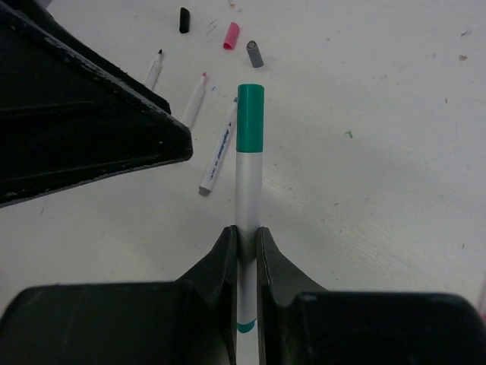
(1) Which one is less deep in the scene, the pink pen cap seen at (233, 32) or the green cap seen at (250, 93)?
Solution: The green cap
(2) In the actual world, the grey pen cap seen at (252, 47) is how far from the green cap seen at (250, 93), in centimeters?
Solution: 20.4 centimetres
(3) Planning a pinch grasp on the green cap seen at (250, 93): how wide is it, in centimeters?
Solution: 1.2 centimetres
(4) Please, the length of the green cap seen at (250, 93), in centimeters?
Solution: 2.9 centimetres
